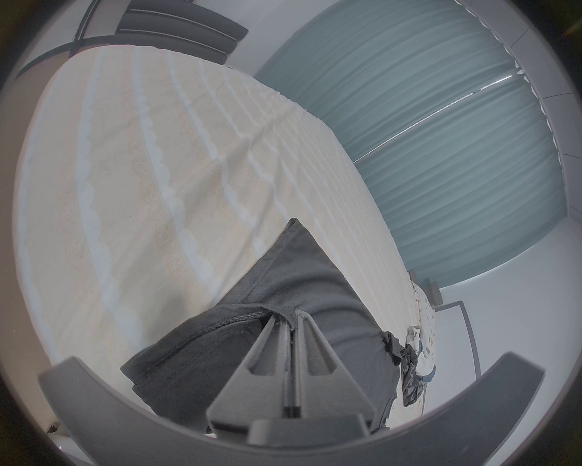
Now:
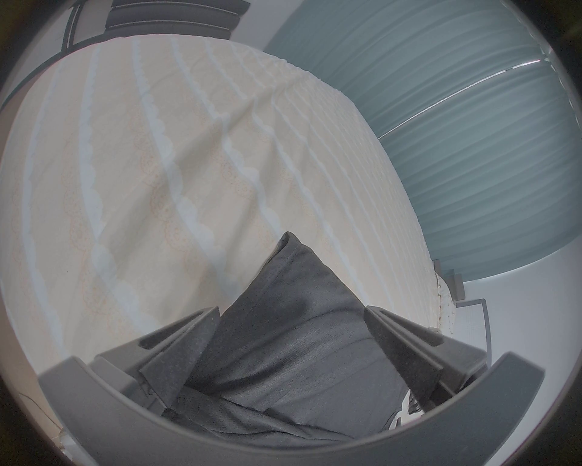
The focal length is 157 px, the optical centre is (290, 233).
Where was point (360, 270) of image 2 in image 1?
[342, 257]
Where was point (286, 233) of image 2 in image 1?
[292, 219]
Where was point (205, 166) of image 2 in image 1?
[239, 168]
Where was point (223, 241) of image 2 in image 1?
[254, 216]
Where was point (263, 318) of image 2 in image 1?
[282, 269]
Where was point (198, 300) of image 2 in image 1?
[240, 251]
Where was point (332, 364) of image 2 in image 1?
[330, 322]
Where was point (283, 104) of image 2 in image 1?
[281, 131]
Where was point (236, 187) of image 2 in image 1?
[259, 185]
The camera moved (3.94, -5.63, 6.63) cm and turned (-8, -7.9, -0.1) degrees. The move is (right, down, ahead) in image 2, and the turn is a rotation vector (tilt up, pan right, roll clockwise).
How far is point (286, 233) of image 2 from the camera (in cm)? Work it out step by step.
In image 1: (292, 219)
Lens distortion: small
With the camera's turn undone = (292, 219) rotated by (8, 7.9, 0.1) degrees = (314, 196)
Disparity in y = 196 - 233 = -37 px
Pixels from centre = 196 - 233 = -37 px
Depth = (focal length * move down - pixels from centre * move ahead) / disparity = (157 * (-5.63) - (-37) * 6.63) / (-37) = (-883.91 - (-245.31)) / (-37) = -638.6 / (-37) = 17.3 cm
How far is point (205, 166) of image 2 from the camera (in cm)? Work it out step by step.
In image 1: (239, 168)
Lens distortion: too large to triangulate
Estimated depth ~ 13.8 cm
